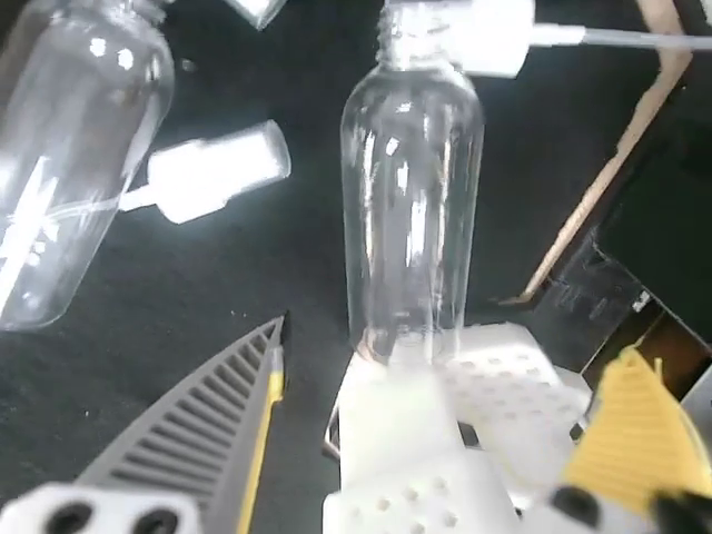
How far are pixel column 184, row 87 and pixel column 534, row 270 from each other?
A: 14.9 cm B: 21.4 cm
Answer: A: 14.9 cm
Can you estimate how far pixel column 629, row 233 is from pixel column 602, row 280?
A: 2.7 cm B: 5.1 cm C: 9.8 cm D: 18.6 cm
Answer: A: 2.7 cm
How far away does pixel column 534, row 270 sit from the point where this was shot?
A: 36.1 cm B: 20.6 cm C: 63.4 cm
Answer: B: 20.6 cm
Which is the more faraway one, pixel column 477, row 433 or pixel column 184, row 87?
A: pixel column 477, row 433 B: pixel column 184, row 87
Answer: A: pixel column 477, row 433
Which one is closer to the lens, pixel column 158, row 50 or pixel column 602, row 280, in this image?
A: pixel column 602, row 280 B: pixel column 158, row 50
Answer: B: pixel column 158, row 50
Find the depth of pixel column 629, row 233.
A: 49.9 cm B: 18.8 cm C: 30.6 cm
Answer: B: 18.8 cm
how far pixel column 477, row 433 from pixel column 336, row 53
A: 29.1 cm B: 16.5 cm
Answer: B: 16.5 cm
